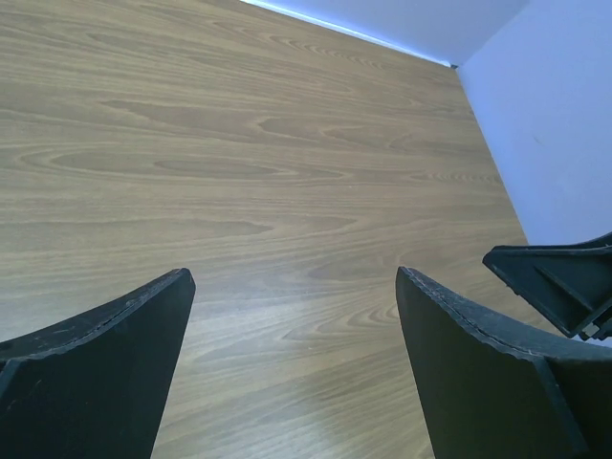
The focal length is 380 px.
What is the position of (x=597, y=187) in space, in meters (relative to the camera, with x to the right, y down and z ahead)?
(0.523, -0.085, 0.671)

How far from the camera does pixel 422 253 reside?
573 mm

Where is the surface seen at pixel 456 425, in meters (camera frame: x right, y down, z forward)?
(0.036, 0.046, 0.091)

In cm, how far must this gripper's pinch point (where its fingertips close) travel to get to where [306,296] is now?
30.0

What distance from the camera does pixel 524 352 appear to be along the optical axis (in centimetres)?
6.4

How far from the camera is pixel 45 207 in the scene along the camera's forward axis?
0.34 meters

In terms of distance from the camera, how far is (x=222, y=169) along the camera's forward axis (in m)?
0.45

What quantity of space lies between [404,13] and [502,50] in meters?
0.26

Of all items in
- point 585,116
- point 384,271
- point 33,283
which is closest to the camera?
point 33,283

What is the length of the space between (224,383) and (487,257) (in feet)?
0.87

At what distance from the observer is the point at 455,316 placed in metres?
0.09

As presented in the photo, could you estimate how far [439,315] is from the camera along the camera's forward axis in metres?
0.10

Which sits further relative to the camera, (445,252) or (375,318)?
(445,252)

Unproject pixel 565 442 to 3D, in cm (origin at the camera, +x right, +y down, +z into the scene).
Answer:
(4.0, 3.2, 5.7)

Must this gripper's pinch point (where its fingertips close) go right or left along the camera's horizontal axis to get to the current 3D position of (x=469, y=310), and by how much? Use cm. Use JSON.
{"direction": "right", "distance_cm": 4.7}

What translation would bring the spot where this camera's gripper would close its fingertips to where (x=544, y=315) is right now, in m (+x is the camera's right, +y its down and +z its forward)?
(0.178, 0.042, 0.121)

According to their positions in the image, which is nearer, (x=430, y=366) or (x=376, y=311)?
(x=430, y=366)

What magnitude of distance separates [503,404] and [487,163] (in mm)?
808

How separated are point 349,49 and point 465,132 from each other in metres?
0.30

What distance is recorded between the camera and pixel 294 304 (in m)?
0.43

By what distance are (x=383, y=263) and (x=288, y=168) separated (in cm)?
18.7

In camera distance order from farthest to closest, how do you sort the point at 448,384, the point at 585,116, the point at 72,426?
1. the point at 585,116
2. the point at 448,384
3. the point at 72,426

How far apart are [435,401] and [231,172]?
15.52 inches

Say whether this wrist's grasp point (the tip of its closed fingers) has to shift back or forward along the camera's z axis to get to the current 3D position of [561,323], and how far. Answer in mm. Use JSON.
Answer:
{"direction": "forward", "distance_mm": 115}

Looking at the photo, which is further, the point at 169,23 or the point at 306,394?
the point at 169,23

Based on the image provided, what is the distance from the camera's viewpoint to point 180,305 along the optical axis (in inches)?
5.36

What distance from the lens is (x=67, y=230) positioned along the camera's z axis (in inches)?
13.52
